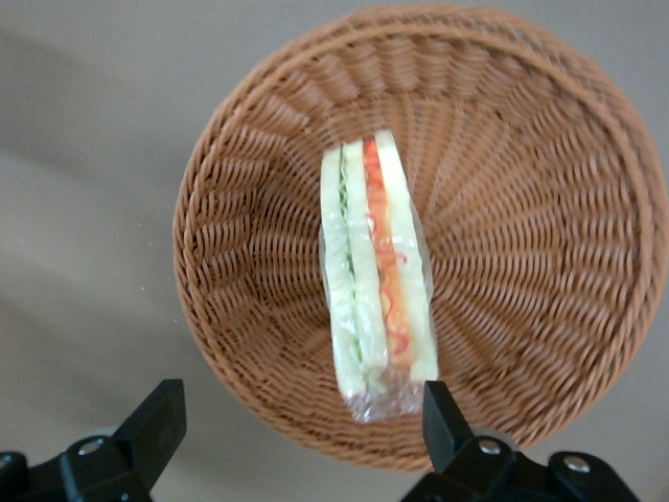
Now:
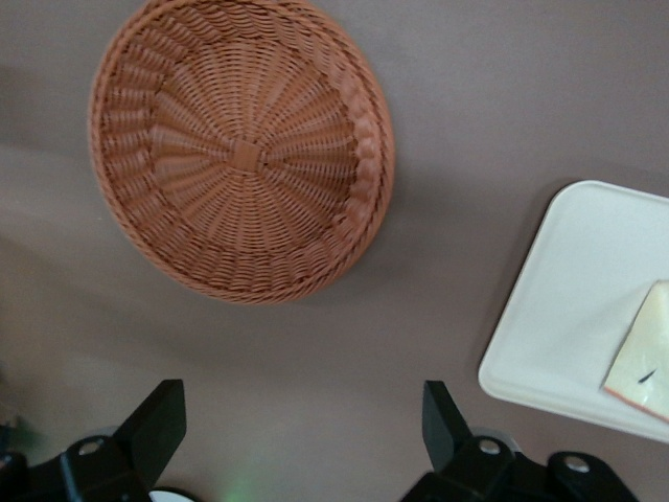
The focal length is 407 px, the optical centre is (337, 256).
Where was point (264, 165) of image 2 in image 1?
hidden
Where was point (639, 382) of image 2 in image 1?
out of view
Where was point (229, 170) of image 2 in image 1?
hidden
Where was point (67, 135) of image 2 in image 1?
[128, 167]
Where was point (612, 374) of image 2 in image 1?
out of view
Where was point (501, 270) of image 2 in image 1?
out of view
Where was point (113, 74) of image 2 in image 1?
[251, 109]
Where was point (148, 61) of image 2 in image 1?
[302, 99]
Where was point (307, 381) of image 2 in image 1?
out of view
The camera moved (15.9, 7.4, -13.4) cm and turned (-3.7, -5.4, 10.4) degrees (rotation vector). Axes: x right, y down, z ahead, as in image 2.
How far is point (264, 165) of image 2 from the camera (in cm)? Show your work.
Same point in image 1: hidden, so can't triangulate
Depth by eye ~ 42.0 cm
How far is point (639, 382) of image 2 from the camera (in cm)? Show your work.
Same point in image 1: out of view, so can't triangulate
Depth by eye ~ 45.3 cm
